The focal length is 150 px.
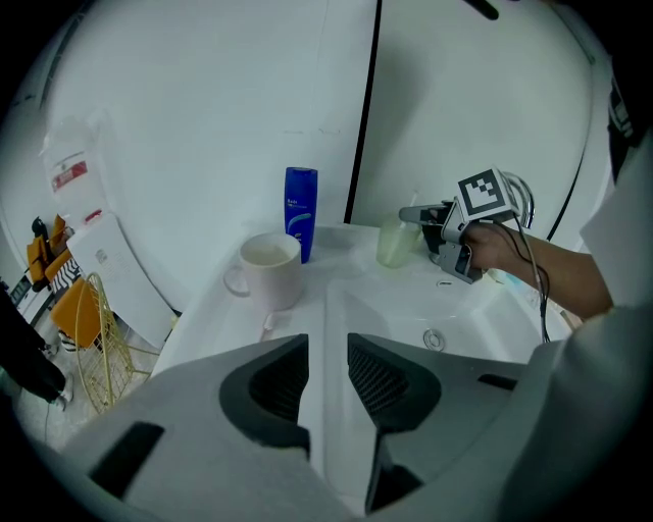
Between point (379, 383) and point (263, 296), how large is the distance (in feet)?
0.578

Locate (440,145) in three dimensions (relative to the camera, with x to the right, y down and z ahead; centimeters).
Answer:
(33.9, -34.5, 33.8)

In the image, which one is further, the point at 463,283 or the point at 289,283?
the point at 463,283

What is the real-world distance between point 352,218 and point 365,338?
0.455 metres

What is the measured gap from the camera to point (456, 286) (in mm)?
339

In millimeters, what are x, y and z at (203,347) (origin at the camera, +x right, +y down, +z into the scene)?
(-166, 117, 156)

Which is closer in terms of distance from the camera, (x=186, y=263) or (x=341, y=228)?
(x=341, y=228)

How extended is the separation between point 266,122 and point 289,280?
316mm

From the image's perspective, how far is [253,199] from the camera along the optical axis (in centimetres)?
33.6

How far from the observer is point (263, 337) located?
0.187 meters

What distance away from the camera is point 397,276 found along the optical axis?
0.317 metres

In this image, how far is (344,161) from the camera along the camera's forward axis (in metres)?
0.285

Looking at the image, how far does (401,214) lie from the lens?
0.923ft

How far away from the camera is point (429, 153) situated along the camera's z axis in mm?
359

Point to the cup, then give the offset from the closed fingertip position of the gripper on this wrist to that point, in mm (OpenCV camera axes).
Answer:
(393,242), offset (122, -88, 181)

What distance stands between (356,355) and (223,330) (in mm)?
196

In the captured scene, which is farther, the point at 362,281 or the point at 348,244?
the point at 348,244

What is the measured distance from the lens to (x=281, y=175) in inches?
11.99
